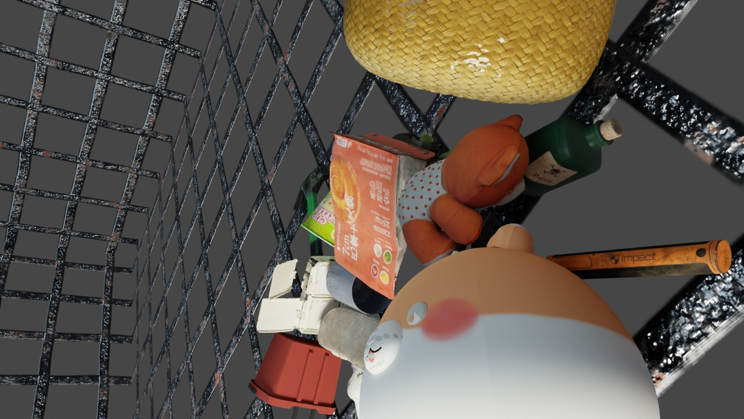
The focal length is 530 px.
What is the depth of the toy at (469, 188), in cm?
60.9
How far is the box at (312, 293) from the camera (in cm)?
95.3
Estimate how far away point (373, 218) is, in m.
0.75
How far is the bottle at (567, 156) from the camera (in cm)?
60.4
